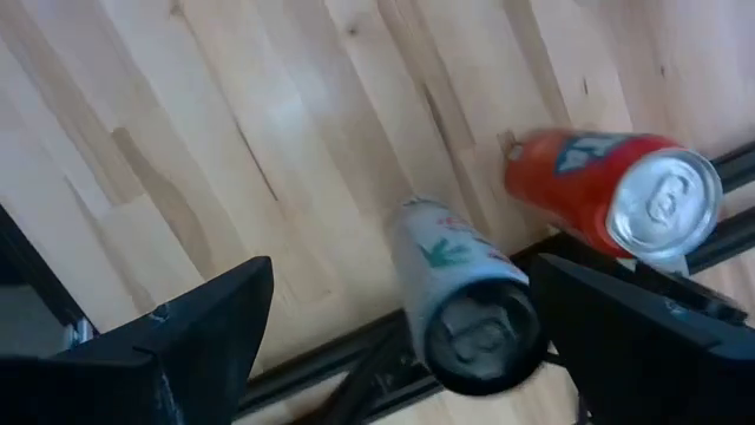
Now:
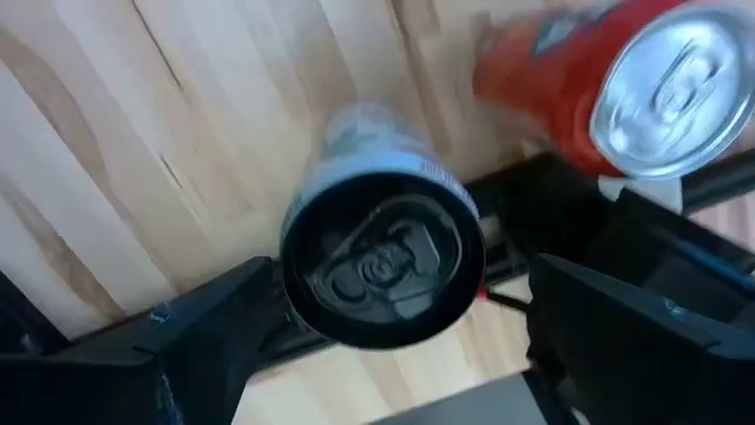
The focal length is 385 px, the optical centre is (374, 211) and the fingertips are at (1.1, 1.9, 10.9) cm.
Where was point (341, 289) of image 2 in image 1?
[459, 357]
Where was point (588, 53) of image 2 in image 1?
[599, 179]
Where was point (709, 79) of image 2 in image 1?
[683, 195]
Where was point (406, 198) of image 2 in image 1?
[500, 294]
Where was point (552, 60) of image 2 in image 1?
[572, 179]
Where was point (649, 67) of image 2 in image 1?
[641, 188]
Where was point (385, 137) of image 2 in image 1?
[474, 247]
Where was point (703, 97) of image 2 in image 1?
[681, 206]
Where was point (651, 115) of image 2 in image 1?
[648, 217]
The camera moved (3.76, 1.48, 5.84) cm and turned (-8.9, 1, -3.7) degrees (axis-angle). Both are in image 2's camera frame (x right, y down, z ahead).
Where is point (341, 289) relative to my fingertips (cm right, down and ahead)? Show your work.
Match in image 1: (459, 357)
Lens distortion: small
Without the rotation = (459, 357) rotated by (8.9, -1, 3.7) degrees = (441, 296)
Disparity in x = 441 − 341 = 100 px
Pixels from centre = 441 − 374 = 67 px
Depth = (focal length × move right − pixels from centre × move ahead) ÷ disparity = (385 × 3.76 − 67 × 5.84) ÷ 100 = (1447.6 − 391.28) ÷ 100 = 1056.32 ÷ 100 = 10.6 cm
Right of the camera = (x − centre x) × depth ÷ focal length = (341 − 374) × 10.6 ÷ 385 = -0.9 cm
Down from the camera = (y − centre y) × depth ÷ focal length = (289 − 211) × 10.6 ÷ 385 = 2.1 cm
Offset = (right, down, depth) − fingertips = (-0.9, 2.1, 10.6) − (1.1, 1.9, 10.9) = (-2.0, 0.2, -0.3) cm
Between the fingers? yes
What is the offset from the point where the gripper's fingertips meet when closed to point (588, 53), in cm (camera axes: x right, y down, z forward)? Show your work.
Match in image 1: (599, 179)
Lens distortion: small
Without the rotation = (599, 179) rotated by (8.9, -1, 3.7) degrees = (599, 133)
Disparity in y = 133 − 53 = 80 px
Pixels from centre = 133 − 211 = -78 px
Depth = (focal length × move down − pixels from centre × move ahead) ÷ disparity = (385 × 1.48 − (-78) × 5.84) ÷ 80 = (569.8 − (-455.52)) ÷ 80 = 1025.32 ÷ 80 = 12.8 cm
Right of the camera ≈ 7.2 cm
Down from the camera ≈ -5.4 cm
Offset = (right, down, depth) − fingertips = (7.2, -5.4, 12.8) − (1.1, 1.9, 10.9) = (6.1, -7.3, 1.9) cm
Between the fingers? no
